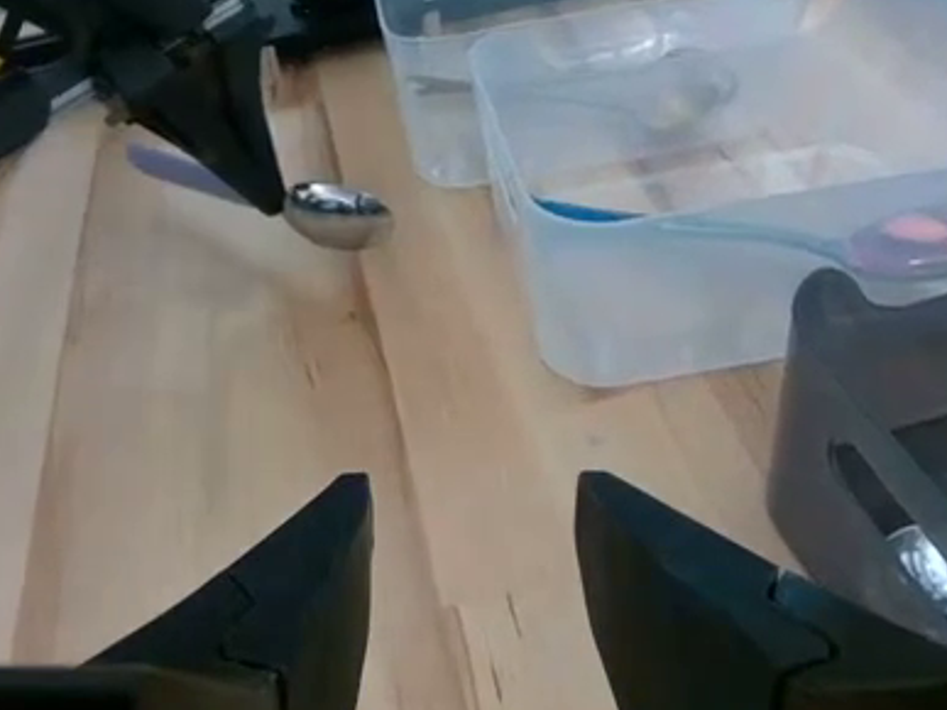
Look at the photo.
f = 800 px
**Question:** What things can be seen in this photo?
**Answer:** There are spoons, clear plastic containers, a dark grey bin, black grippers and a wooden surface.

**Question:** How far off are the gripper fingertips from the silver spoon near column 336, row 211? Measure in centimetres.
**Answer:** 25.4 centimetres

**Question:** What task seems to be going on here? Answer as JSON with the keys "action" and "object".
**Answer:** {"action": "sorting into containers", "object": "spoons"}

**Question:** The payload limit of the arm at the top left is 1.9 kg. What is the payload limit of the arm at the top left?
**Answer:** The arm's payload limit is 1.9 kg.

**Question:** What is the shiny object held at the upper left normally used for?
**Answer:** It is normally used for eating, scooping or stirring food.

